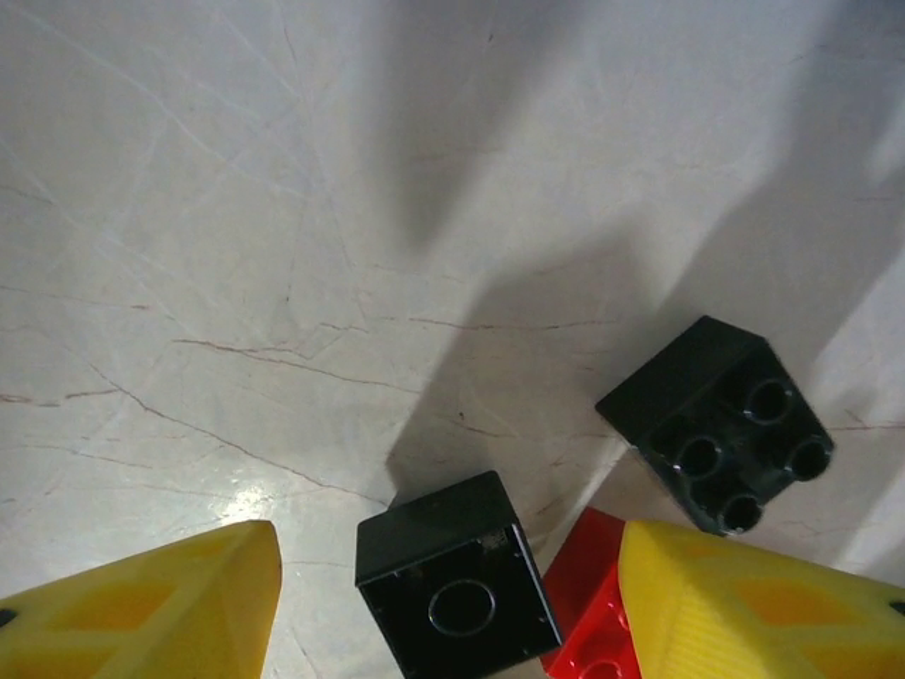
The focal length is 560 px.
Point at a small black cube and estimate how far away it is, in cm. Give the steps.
Position in the image: (450, 596)
Opposite edges: (374, 617), (531, 555)
Size in pixels = sqrt((531 - 374)^2 + (617 - 555)^2) = 169 px
True size ≈ 3.1 cm
Depth = focal length * true size / size in pixels = 560 * 3.1 / 169 = 10.3 cm
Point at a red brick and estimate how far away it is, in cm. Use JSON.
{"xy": [583, 623], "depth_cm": 11.3}
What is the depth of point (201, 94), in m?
0.097
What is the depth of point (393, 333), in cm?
11.2
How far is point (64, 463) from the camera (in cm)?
11.1
